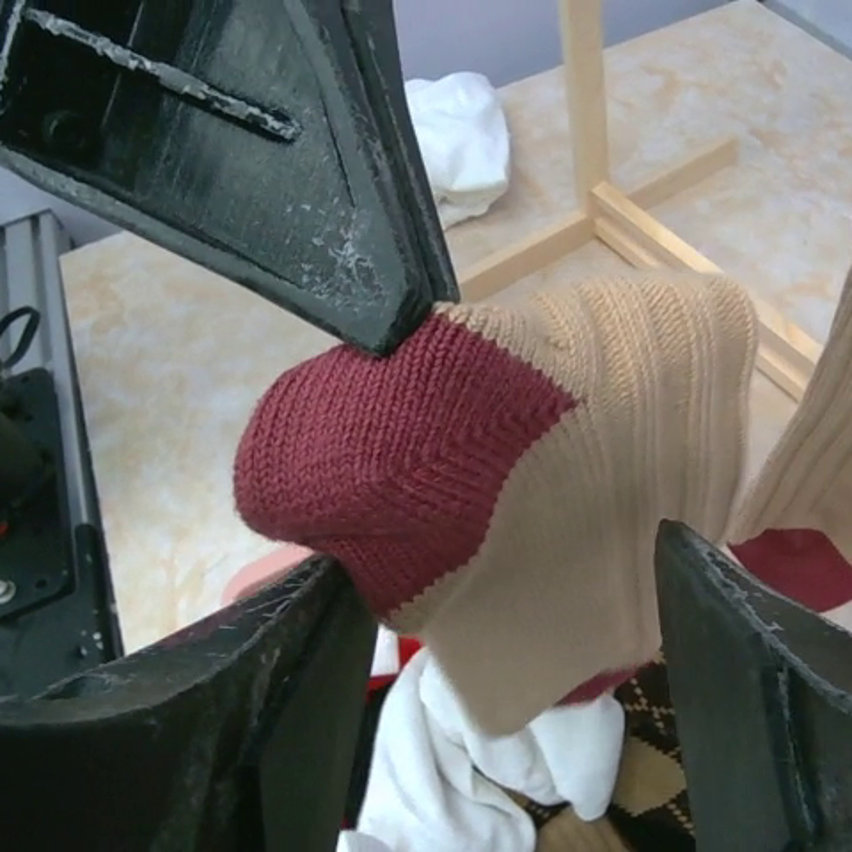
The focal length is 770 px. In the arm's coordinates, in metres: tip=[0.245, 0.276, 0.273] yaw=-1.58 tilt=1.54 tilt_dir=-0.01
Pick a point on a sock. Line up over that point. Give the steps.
Sock: at (480, 462)
Spot straight below the gripper: (519, 537)
Error right in the image ≈ -0.001 m
Error up in the image ≈ -0.011 m (as if seen from straight overhead; perspective puts the point's pixel above the landing spot)
Image right, in the arm's axes = (cos(yaw), sin(yaw)) = (cos(-1.58), sin(-1.58)) = (-0.009, -1.000)
Image up, in the arm's axes = (-sin(yaw), cos(yaw)) = (1.000, -0.009)
Move = error right · image right + error up · image up = -0.001 · (-0.009, -1.000) + (-0.011) · (1.000, -0.009) = (-0.011, 0.001) m
Target = tip + move = (0.245, 0.276) + (-0.011, 0.001) = (0.234, 0.277) m
Distance to move = √((-0.011)² + 0.001²) = 0.011 m
Lined up before moving (within 0.02 m)? 0.011 < 0.02, so yes
